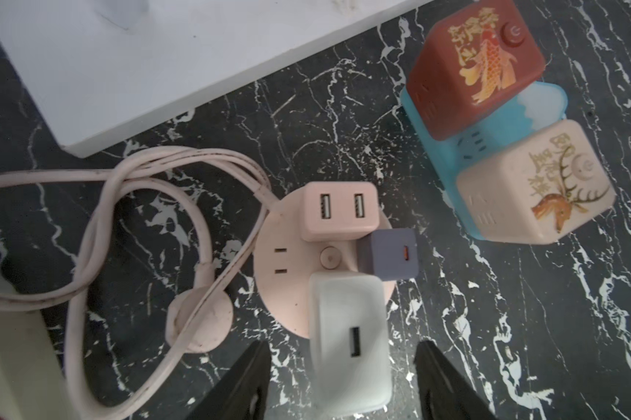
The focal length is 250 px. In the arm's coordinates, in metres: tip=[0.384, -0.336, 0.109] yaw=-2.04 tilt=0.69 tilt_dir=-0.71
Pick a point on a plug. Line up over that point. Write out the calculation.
Plug: at (341, 205)
Going straight down, the gripper lands at: (342, 350)
Gap right in the image ≈ 0.002 m
Gap up in the image ≈ 0.060 m
Image right, in the arm's axes = (cos(yaw), sin(yaw)) = (cos(-2.04), sin(-2.04)) = (-0.452, -0.892)
Image up, in the arm's axes = (-sin(yaw), cos(yaw)) = (0.892, -0.452)
Move = gap right × image right + gap up × image up = 0.002 × (-0.452, -0.892) + 0.060 × (0.892, -0.452) = (0.053, -0.029) m
Goal = tip + move = (0.384, -0.336) + (0.053, -0.029) = (0.437, -0.365) m
Distance to move = √(0.053² + (-0.029)²) = 0.060 m
Already lined up (within 0.02 m)? 0.060 ≥ 0.02, so no
